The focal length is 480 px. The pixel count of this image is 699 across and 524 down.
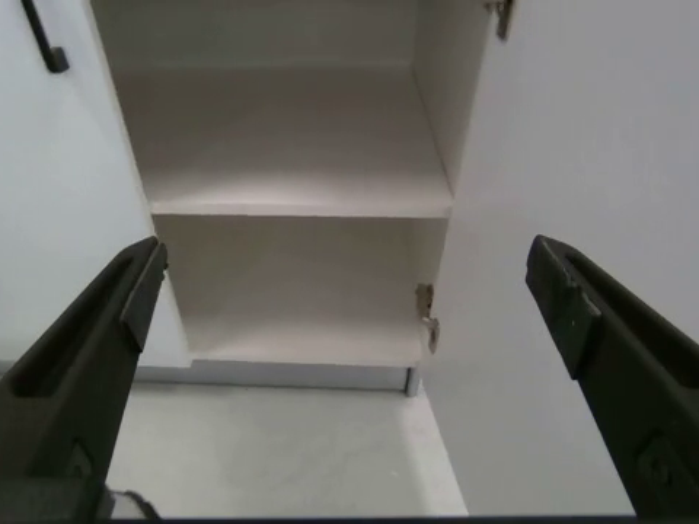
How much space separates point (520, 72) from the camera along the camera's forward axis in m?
0.399

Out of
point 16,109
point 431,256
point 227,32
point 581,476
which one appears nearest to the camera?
point 581,476

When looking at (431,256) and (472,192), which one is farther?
(431,256)

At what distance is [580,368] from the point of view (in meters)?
0.107

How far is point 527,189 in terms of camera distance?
40.1cm

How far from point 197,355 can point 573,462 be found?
0.549 meters

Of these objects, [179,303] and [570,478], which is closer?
[570,478]

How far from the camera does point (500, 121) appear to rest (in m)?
0.442

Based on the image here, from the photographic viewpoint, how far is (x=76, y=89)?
45.4 centimetres

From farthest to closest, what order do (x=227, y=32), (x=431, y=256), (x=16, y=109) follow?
(x=227, y=32) > (x=431, y=256) > (x=16, y=109)

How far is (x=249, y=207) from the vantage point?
56.2 centimetres

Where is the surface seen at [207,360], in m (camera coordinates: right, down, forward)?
(-0.244, 0.169, 0.798)

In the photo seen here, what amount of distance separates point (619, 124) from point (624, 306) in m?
0.236

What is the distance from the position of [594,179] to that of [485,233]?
0.582 feet

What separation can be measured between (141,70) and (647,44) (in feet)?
2.817

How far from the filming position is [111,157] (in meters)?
0.503

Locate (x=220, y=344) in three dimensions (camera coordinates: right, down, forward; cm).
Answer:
(-20.9, 13.3, 75.1)

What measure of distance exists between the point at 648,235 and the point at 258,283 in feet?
2.132

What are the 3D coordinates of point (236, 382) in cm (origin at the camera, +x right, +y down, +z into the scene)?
(-20.0, 21.2, 82.3)

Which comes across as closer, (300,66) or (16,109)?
(16,109)

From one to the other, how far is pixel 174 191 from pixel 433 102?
15.18 inches

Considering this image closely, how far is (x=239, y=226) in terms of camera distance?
2.986 ft

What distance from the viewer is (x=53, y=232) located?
0.571 meters
